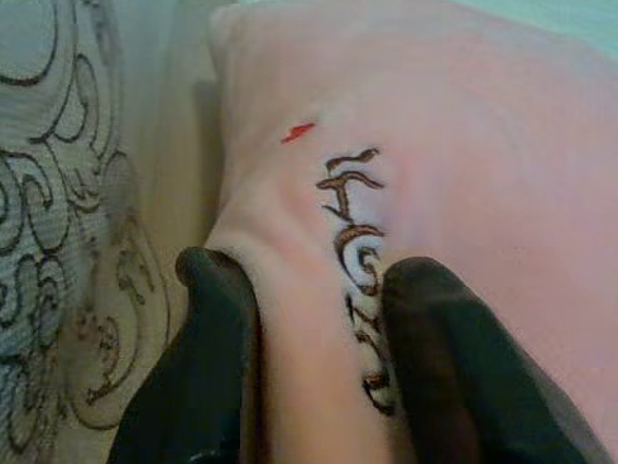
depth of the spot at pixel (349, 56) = 0.167 metres
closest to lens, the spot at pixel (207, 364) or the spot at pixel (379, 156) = the spot at pixel (207, 364)
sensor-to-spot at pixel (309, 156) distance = 0.117 metres
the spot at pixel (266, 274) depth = 0.090 metres
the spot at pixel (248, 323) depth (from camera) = 0.075 metres
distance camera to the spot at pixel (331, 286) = 0.093 metres
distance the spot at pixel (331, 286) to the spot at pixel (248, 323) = 0.022 metres
